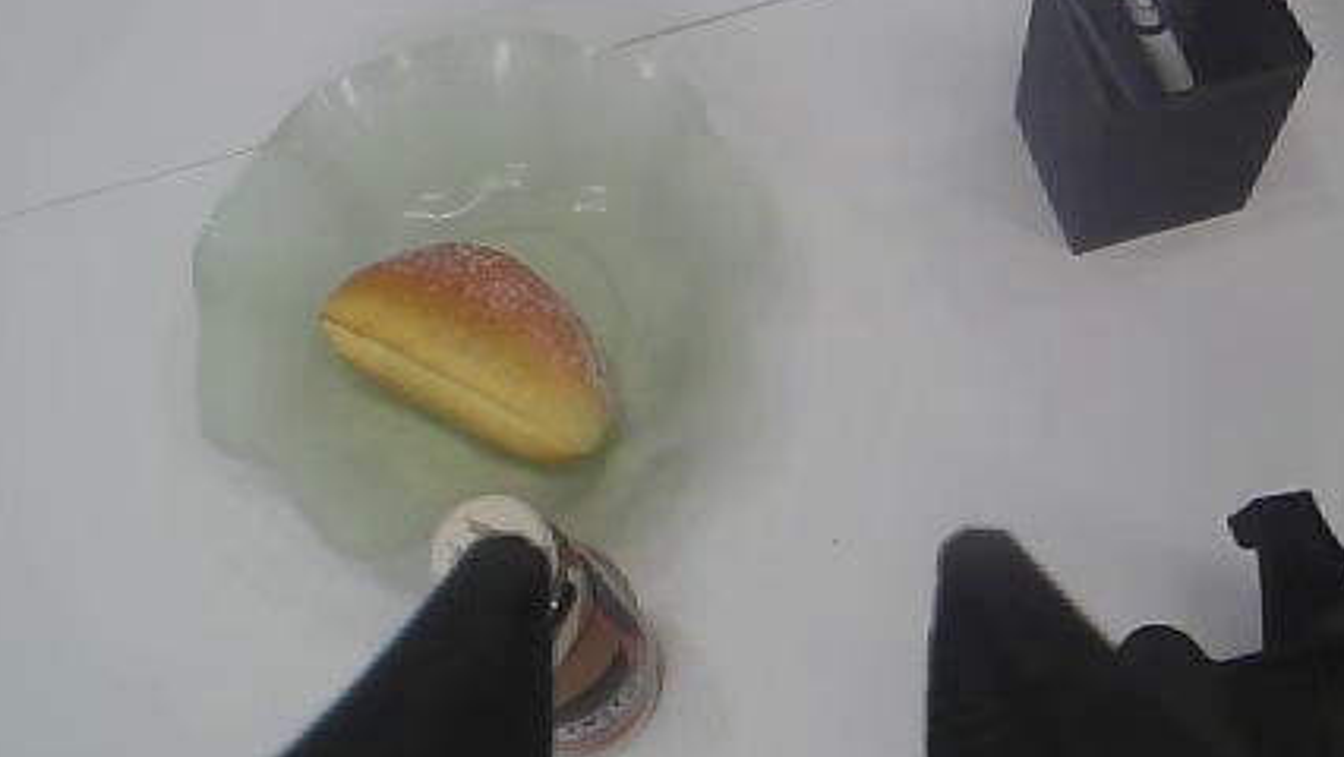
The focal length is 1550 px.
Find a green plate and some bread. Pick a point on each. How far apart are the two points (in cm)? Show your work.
Green plate: at (648, 162), depth: about 61.5 cm
Bread: at (468, 354), depth: about 54.8 cm
Gap in the image plane: about 9.4 cm
Depth gap = 61.5 - 54.8 = 6.7 cm
Distance = sqrt(gap in the image plane^2 + depth gap^2) = sqrt(9.4^2 + 6.7^2) = 11.5 cm
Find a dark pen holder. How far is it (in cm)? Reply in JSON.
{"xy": [1143, 89], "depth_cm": 54.4}
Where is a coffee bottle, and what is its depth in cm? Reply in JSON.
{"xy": [597, 667], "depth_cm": 46.1}
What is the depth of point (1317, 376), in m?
0.58
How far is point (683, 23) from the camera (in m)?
0.68
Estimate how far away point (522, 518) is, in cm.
40.8
